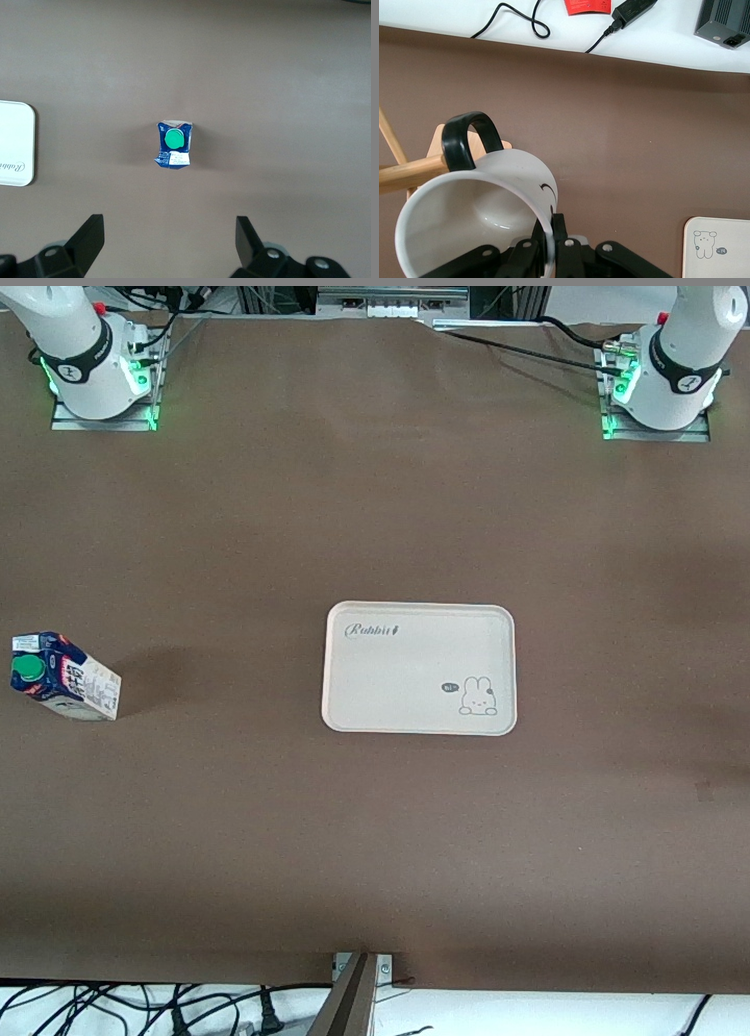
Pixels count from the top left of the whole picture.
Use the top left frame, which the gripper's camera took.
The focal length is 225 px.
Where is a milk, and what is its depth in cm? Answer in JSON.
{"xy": [172, 142], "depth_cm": 38.0}
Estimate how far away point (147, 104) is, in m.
0.571
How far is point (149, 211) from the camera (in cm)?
60.3
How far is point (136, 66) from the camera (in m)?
0.561
